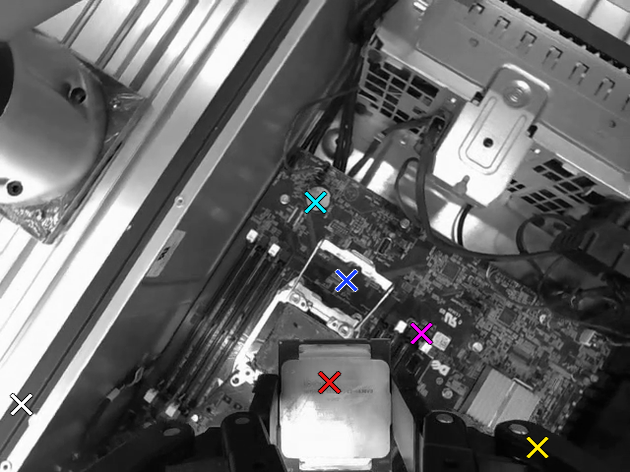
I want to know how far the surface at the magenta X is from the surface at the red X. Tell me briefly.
I get 18.1cm.
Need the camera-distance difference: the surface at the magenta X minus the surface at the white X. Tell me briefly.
My estimate is 14.5cm.
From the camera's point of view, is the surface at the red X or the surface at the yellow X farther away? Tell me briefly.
The surface at the red X lies farther out.
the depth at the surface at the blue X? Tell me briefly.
Maybe 31.8cm.
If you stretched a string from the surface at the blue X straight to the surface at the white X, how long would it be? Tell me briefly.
Just about 21.9cm.
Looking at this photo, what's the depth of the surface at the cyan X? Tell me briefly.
About 31.8cm.
